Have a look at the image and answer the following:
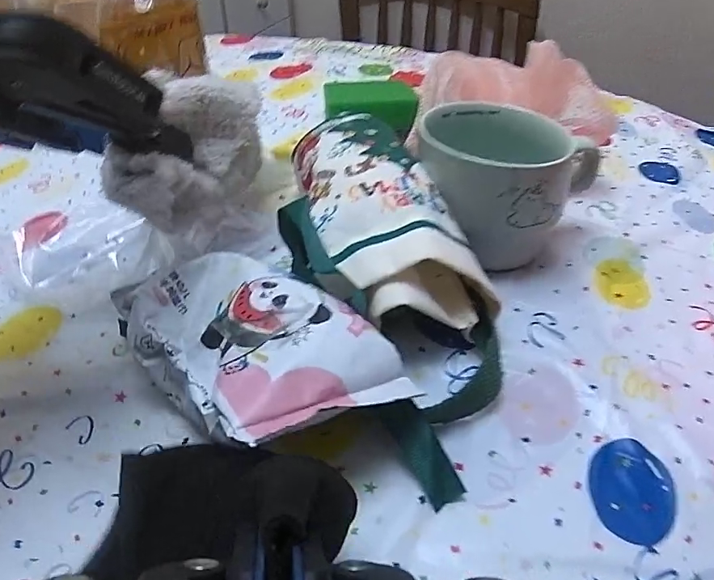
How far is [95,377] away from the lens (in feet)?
0.908

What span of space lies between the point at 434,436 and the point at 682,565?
0.120 metres

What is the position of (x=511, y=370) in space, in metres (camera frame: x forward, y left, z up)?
(0.282, -0.075, -0.037)

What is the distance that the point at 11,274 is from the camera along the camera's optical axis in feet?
1.148

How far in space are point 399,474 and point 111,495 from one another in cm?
12.1

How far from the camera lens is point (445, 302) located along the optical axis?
0.273 metres

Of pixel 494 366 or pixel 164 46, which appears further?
pixel 164 46

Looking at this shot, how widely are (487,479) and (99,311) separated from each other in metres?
0.225

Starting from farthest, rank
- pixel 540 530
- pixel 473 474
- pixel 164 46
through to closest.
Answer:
pixel 164 46, pixel 473 474, pixel 540 530

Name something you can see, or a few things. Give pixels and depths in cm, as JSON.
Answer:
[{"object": "pale green mug", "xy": [497, 184], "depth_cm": 29.6}]

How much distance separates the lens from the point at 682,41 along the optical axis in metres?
1.068

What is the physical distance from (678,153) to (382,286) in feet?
1.290

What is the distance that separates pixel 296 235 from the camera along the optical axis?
0.295 m

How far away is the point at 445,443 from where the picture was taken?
0.249 metres

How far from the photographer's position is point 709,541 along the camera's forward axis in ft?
0.686

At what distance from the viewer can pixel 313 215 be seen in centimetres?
31.1

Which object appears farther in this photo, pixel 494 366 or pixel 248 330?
pixel 494 366

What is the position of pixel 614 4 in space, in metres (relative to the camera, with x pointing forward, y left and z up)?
(1.085, -0.547, 0.616)
